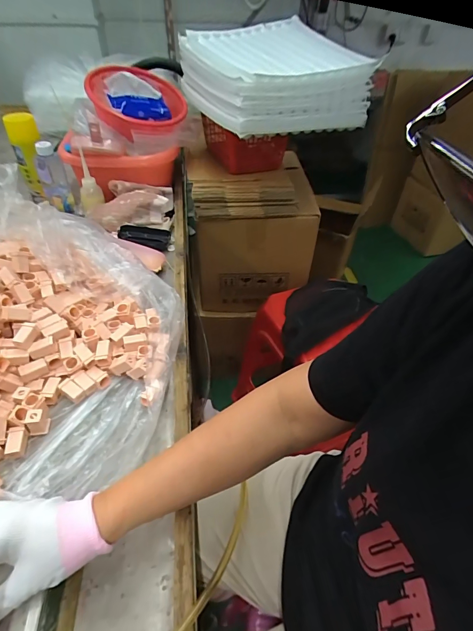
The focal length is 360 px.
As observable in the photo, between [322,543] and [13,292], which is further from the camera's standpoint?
[13,292]

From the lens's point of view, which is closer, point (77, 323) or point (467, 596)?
point (467, 596)

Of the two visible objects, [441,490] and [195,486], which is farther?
[195,486]

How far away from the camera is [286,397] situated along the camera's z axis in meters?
0.38

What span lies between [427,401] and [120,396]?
414mm

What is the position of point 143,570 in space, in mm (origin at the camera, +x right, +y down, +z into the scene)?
(-98, 267, 377)

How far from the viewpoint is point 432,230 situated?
1.80 m

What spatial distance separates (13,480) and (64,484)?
0.224ft

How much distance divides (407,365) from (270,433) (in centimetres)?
16.5

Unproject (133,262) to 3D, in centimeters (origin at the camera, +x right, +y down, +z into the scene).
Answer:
(-18.9, -9.6, 65.6)

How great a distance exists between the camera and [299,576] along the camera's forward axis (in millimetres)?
373

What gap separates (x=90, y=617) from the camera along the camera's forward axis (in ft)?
1.14

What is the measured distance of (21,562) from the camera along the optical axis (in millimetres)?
298

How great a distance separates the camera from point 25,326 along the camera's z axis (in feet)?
1.70

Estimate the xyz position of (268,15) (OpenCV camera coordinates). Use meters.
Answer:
(0.142, -1.317, 1.580)

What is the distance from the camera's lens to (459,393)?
22.6cm

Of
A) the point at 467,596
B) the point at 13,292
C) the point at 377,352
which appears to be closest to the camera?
the point at 467,596

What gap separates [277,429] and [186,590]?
17.4cm

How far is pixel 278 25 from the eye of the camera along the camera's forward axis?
878 mm

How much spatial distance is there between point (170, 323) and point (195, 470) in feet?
0.88

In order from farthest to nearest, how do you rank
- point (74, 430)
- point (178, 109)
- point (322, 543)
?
point (178, 109)
point (74, 430)
point (322, 543)

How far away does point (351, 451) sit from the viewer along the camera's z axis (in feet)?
1.00

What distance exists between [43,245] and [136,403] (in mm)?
325
